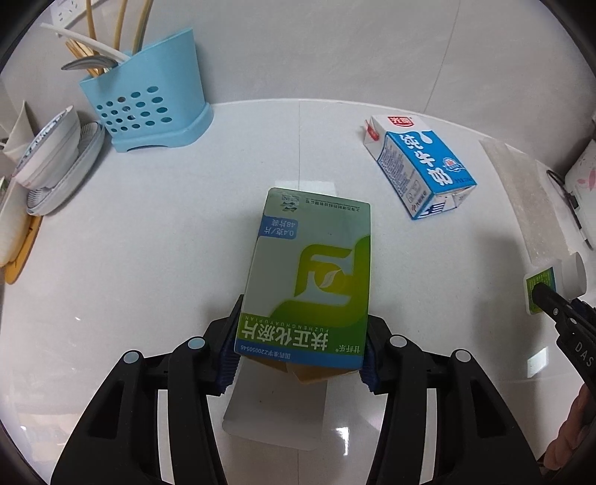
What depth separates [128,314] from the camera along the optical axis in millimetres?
148

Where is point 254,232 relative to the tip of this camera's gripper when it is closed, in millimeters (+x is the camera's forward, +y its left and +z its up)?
(52, 33, 45)

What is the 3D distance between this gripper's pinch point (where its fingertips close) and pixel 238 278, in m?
0.055

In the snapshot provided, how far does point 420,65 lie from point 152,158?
0.371m

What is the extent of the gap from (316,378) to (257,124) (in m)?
0.268

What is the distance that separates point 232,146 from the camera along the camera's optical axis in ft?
0.759

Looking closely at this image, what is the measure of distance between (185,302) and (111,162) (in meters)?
0.256

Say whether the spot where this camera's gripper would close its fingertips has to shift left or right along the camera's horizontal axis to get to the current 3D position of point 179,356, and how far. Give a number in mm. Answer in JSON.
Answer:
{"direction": "left", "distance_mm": 40}

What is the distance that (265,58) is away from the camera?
0.217m

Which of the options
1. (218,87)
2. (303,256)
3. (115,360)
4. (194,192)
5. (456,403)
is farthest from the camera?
(218,87)

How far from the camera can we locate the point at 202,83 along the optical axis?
23.9 centimetres

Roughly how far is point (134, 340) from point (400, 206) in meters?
0.259

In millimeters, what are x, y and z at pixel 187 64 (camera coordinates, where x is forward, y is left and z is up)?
(168, 115, 193)

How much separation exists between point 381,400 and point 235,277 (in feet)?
0.457

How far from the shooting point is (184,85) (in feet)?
0.597

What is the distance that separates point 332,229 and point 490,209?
0.247 metres

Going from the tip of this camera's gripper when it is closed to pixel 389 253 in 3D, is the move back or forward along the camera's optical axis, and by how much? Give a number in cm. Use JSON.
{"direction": "forward", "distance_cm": 4.5}

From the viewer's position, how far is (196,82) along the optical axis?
20.0 centimetres

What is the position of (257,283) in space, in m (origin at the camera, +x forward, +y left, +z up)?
(0.086, 0.014, -0.015)

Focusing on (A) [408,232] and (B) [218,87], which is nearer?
(A) [408,232]

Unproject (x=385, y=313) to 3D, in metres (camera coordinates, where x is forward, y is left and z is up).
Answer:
(0.153, -0.065, -0.050)

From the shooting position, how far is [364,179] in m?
0.210

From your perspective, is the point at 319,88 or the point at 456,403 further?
the point at 319,88

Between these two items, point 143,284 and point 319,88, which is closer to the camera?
point 143,284

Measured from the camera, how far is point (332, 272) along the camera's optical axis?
89 mm

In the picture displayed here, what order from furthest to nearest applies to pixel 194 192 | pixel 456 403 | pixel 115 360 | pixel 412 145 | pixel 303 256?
pixel 194 192
pixel 412 145
pixel 115 360
pixel 303 256
pixel 456 403

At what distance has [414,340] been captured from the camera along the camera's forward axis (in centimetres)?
14.3
